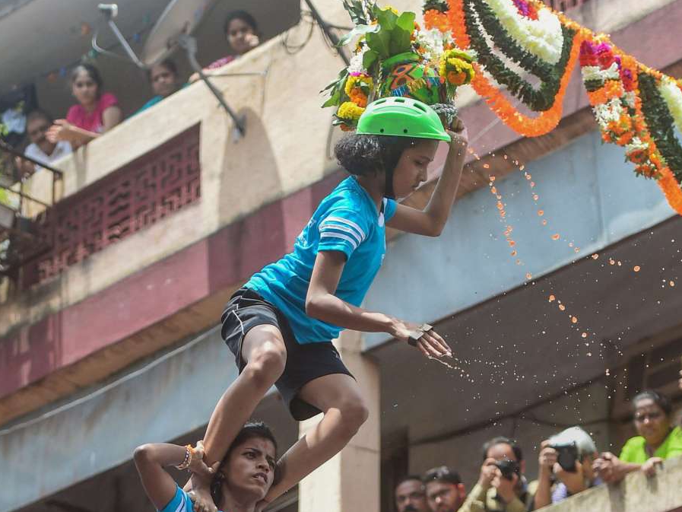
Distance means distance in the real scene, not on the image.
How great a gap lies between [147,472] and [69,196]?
9997 mm

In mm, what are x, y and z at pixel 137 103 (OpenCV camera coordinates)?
(-2226, -1668, 20264)

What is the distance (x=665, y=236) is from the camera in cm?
1311

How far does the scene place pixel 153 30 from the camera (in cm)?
1522

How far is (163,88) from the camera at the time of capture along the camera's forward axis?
678 inches

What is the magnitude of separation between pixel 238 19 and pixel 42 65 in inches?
137

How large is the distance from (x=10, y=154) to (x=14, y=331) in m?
1.77

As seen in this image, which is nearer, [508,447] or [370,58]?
[370,58]

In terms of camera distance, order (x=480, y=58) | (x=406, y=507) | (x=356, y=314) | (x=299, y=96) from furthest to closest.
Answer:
(x=299, y=96)
(x=406, y=507)
(x=480, y=58)
(x=356, y=314)

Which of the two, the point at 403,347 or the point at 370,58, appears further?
the point at 403,347

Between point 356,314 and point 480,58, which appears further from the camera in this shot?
point 480,58

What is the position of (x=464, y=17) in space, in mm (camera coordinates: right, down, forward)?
(715, -1385, 10687)

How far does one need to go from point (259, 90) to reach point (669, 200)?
5209mm

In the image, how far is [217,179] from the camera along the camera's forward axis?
15608mm

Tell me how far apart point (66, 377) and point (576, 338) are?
4816 mm

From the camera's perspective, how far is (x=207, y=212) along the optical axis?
613 inches

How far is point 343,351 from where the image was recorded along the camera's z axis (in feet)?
46.1

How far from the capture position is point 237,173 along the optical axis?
15.4 metres

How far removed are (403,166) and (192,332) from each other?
8157 millimetres

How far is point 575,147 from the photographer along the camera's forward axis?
43.7 feet

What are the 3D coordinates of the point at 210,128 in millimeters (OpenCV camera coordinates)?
(-1124, -1091, 15868)

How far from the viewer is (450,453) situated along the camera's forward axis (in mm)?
15702

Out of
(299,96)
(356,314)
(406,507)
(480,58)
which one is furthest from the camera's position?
(299,96)
